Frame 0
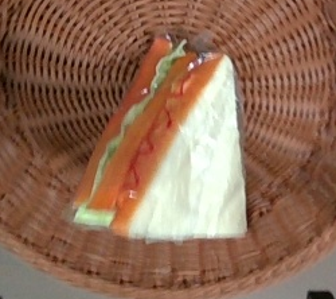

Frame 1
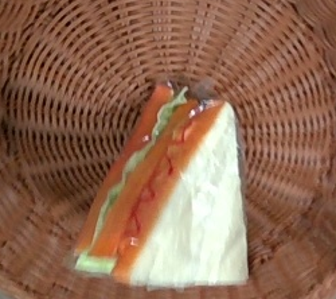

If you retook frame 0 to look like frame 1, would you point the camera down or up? Up
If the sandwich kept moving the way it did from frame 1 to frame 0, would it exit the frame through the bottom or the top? The top
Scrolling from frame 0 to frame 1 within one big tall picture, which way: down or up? Up
